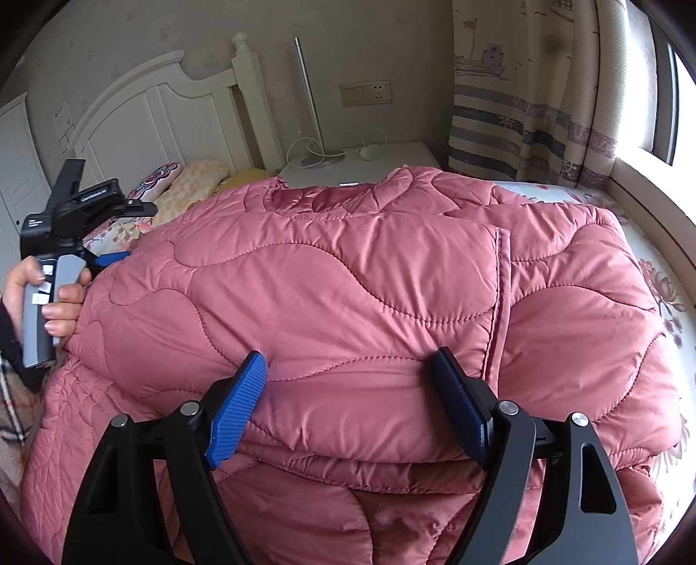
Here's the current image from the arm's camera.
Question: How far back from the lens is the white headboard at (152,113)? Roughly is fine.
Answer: approx. 0.72 m

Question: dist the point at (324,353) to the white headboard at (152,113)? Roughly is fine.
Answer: approx. 1.27 m

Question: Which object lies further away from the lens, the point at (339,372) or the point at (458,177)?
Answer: the point at (458,177)

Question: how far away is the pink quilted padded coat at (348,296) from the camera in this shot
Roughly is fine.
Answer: approx. 0.12 m

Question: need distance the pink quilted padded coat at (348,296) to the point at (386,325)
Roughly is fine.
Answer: approx. 0.02 m

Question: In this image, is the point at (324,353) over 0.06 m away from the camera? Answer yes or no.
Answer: yes

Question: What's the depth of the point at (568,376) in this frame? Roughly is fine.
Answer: approx. 0.08 m

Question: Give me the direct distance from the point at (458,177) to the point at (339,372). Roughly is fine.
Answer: approx. 0.22 m

